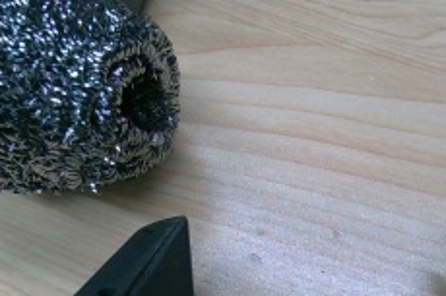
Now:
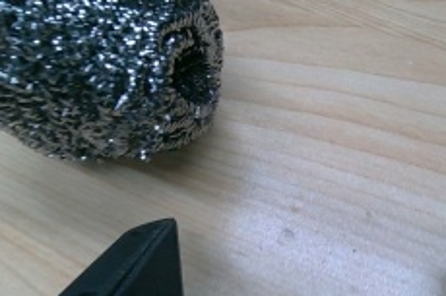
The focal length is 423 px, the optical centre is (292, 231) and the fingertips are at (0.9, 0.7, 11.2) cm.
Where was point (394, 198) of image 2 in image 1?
[361, 216]
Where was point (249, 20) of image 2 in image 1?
[210, 42]
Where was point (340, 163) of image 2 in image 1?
[305, 183]
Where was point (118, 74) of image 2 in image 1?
[63, 107]
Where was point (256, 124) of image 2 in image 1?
[220, 147]
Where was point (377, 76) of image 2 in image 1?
[339, 93]
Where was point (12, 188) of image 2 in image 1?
out of view
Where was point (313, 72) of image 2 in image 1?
[275, 92]
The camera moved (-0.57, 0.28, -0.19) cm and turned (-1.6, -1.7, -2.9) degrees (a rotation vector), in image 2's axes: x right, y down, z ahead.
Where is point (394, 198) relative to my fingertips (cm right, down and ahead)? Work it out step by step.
Match in image 1: (361, 216)
Lens distortion: small
Corrected for the turn = (361, 216) rotated by (1.6, 1.7, 2.9) degrees = (375, 208)
Shift in x = 375 - 394 = -19 px
Pixels from centre = 375 - 292 = 83 px
Depth = (focal length × move right - pixels from centre × move ahead) / shift = (423 × (-0.57) - 83 × (-0.19)) / (-19) = (-241.11 - (-15.77)) / (-19) = -225.34 / (-19) = 11.9 cm
Right of the camera = (x - centre x) × depth / focal length = (394 - 292) × 11.9 / 423 = 2.9 cm
Down from the camera = (y - centre y) × depth / focal length = (198 - 231) × 11.9 / 423 = -0.9 cm
From the fingertips = (right, down, depth) - fingertips = (2.9, -0.9, 11.9) - (0.9, 0.7, 11.2) = (2.0, -1.6, 0.7) cm
Between the fingers? maybe
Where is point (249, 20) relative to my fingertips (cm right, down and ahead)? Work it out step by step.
Match in image 1: (210, 42)
Lens distortion: small
Corrected for the turn = (210, 42) rotated by (1.6, 1.7, 2.9) degrees = (232, 25)
Shift in x = 232 - 249 = -17 px
Pixels from centre = 232 - 292 = -60 px
Depth = (focal length × move right - pixels from centre × move ahead) / shift = (423 × (-0.57) - (-60) × (-0.19)) / (-17) = (-241.11 - 11.4) / (-17) = -252.51 / (-17) = 14.9 cm
Right of the camera = (x - centre x) × depth / focal length = (249 - 292) × 14.9 / 423 = -1.5 cm
Down from the camera = (y - centre y) × depth / focal length = (20 - 231) × 14.9 / 423 = -7.4 cm
From the fingertips = (right, down, depth) - fingertips = (-1.5, -7.4, 14.9) - (0.9, 0.7, 11.2) = (-2.4, -8.1, 3.7) cm
Between the fingers? no
